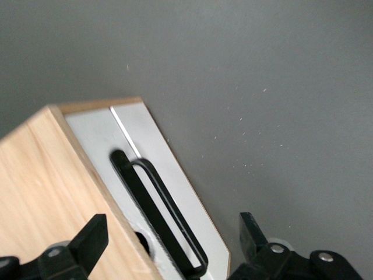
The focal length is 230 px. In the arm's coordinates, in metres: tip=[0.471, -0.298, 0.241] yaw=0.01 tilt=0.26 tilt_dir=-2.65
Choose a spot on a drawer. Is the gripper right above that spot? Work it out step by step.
Drawer: at (153, 193)
Going straight down, the gripper lands at: (214, 148)
Offset right in the image ≈ -0.060 m
Offset up in the image ≈ -0.026 m
Image right, in the arm's axes = (cos(yaw), sin(yaw)) = (cos(0.01), sin(0.01)) = (1.000, 0.010)
Image up, in the arm's axes = (-sin(yaw), cos(yaw)) = (-0.010, 1.000)
Move = offset right × image right + offset up × image up = -0.060 × (1.000, 0.010) + (-0.026) × (-0.010, 1.000) = (-0.060, -0.027) m
Target = tip + move = (0.471, -0.298) + (-0.060, -0.027) = (0.411, -0.325) m
Distance to move = √((-0.060)² + (-0.027)²) = 0.066 m
Lined up (within 0.02 m)? 0.066 ≥ 0.02, so no
